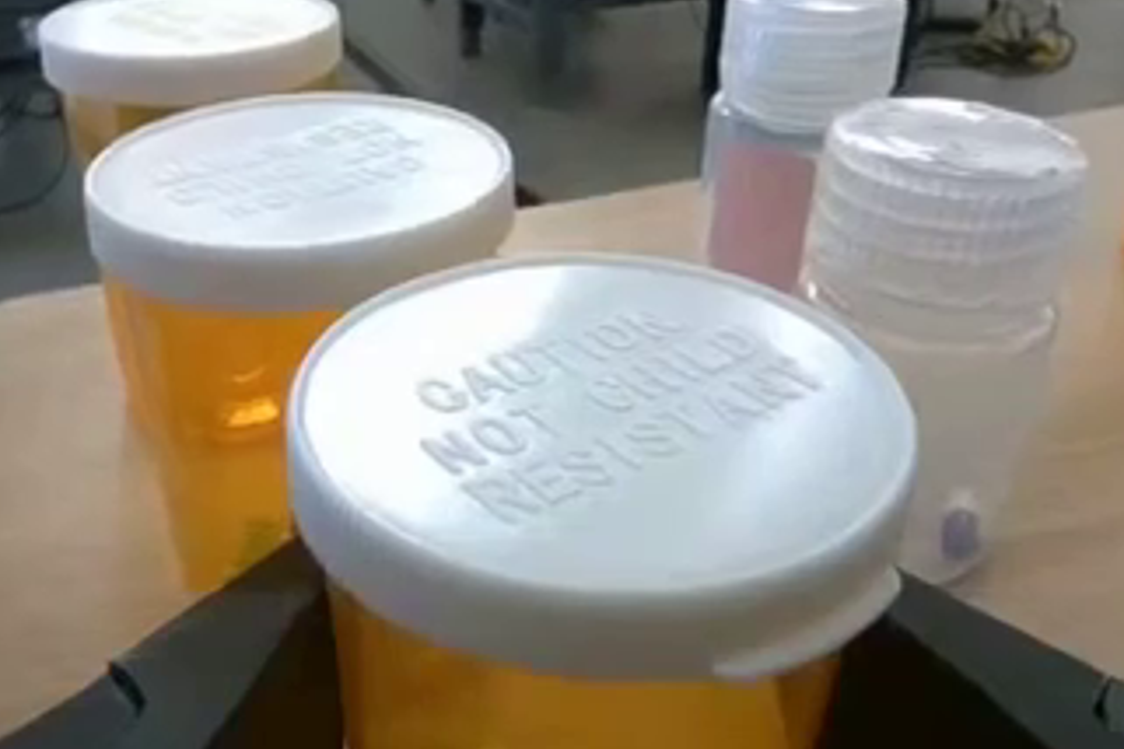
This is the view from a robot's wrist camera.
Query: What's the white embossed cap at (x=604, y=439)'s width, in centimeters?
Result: 4.3cm.
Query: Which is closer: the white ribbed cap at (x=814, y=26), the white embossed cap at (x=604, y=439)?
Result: The white embossed cap.
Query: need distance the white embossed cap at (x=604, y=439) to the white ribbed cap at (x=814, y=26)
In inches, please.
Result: 5.7in.
